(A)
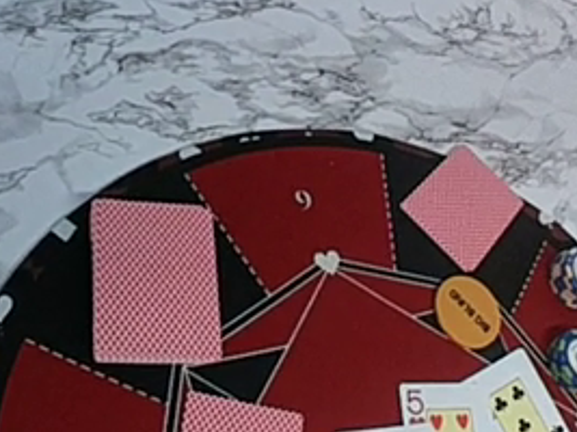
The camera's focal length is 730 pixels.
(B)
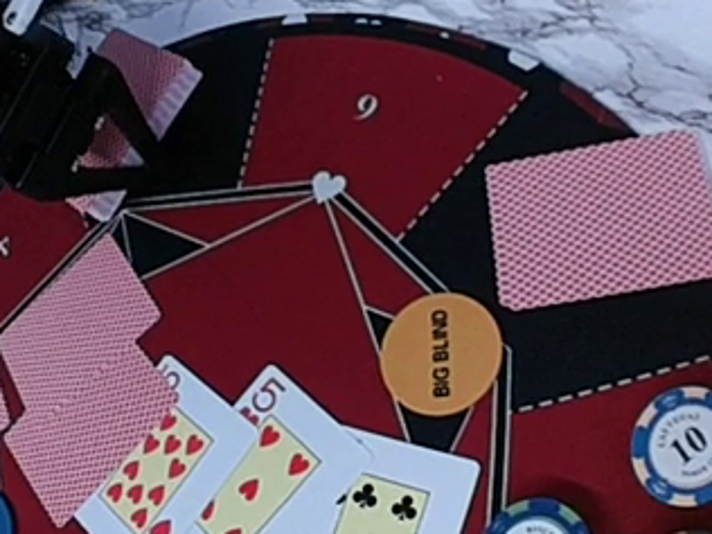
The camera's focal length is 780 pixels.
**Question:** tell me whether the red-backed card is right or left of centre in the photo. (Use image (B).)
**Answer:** Right

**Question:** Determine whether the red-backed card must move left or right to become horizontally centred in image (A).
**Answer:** Right

